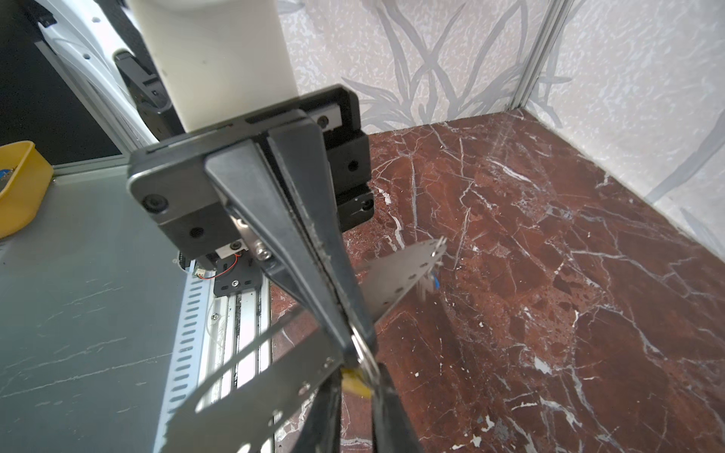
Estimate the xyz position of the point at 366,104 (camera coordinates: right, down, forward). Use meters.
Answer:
(0.036, -0.304, 0.671)

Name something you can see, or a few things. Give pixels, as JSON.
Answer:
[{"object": "yellow key", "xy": [355, 385]}, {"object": "blue key", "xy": [432, 280]}]

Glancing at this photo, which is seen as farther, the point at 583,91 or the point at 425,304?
the point at 583,91

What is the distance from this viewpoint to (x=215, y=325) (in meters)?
0.368

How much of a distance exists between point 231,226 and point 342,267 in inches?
2.83

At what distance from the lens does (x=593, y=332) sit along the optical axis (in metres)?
0.346

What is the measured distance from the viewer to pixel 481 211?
484 mm

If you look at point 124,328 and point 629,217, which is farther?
point 629,217

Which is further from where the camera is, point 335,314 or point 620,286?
point 620,286

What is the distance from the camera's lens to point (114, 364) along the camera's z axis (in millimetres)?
340

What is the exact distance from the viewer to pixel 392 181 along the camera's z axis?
0.545 metres

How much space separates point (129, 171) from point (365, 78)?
24.85 inches

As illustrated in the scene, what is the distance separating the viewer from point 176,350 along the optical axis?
13.73 inches

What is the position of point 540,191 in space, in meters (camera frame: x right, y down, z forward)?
(0.374, -0.068, 0.510)

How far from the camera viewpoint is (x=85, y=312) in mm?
387

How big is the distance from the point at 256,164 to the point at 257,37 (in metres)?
0.047

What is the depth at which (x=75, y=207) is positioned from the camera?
52.6 centimetres

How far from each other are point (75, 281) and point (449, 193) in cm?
67.5
